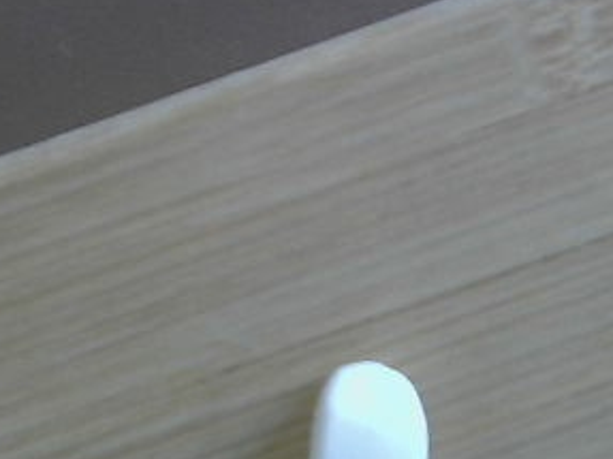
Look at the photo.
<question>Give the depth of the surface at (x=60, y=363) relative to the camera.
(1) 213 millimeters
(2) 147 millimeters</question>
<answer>2</answer>
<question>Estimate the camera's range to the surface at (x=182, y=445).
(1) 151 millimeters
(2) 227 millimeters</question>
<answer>1</answer>
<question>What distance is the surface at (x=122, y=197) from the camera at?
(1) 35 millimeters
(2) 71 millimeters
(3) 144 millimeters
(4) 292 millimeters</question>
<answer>3</answer>
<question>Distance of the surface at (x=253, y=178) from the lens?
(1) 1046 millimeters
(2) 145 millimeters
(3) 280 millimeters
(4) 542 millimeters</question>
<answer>2</answer>
